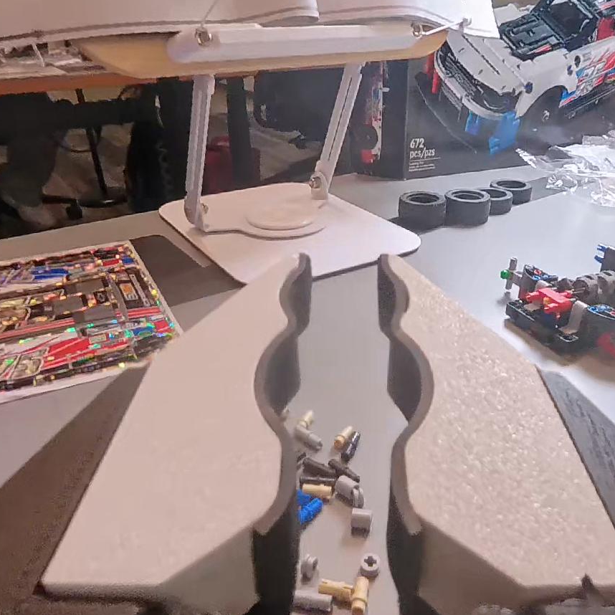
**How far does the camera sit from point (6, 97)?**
161.6 cm

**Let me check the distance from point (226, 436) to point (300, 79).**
209.9 cm

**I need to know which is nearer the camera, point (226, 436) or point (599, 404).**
Point (226, 436)

